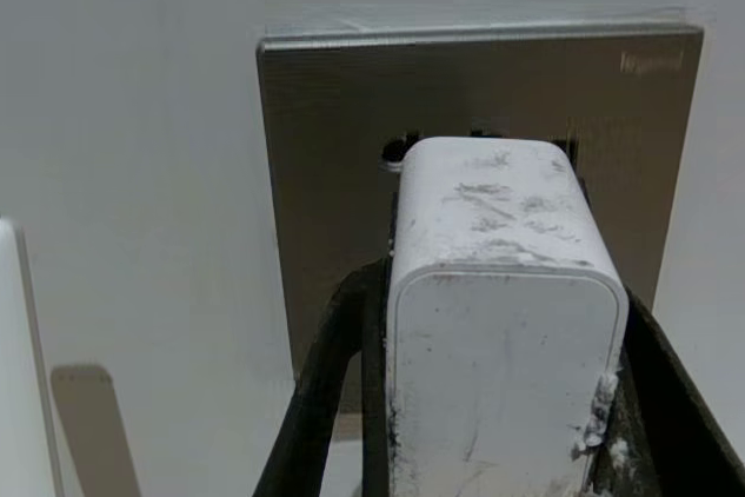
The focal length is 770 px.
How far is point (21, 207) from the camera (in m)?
0.164
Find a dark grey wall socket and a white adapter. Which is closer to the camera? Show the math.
Dark grey wall socket: at (320, 138), depth ≈ 15.6 cm
White adapter: at (499, 385), depth ≈ 10.2 cm
Compare the depths: 10.2 < 15.6
Closer: white adapter
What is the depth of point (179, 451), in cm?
20.3
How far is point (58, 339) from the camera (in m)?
0.181
